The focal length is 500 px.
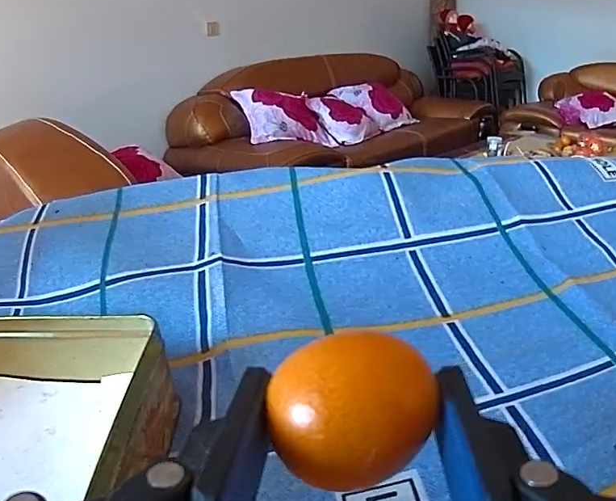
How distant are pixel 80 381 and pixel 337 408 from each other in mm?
227

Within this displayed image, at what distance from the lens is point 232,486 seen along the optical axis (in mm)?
79

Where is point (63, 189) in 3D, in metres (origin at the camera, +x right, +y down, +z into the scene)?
(-0.611, -0.151, 1.117)

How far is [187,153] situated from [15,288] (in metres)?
2.221

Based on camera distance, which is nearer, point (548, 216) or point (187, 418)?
point (187, 418)

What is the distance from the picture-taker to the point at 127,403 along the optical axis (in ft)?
0.607

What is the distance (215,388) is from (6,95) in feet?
7.735

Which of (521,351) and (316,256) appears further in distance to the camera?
(316,256)

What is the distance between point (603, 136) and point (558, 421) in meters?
2.987

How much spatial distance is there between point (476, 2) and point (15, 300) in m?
4.509

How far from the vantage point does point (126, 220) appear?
15.41 inches

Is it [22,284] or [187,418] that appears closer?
[187,418]

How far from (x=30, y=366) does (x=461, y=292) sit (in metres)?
0.285

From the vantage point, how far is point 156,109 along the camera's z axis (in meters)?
2.578

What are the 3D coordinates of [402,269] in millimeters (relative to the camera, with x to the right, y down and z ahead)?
(67, 14, 349)

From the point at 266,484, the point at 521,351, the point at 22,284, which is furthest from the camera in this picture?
the point at 22,284

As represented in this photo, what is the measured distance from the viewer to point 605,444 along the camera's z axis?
0.188m

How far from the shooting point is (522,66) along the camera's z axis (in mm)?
3735

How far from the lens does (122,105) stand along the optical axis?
2.437m

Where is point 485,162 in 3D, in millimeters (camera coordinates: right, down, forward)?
(162, -81, 429)

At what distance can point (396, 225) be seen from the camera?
374 mm

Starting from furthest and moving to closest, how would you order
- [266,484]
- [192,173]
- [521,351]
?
[192,173]
[521,351]
[266,484]

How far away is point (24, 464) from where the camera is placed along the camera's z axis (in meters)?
0.205
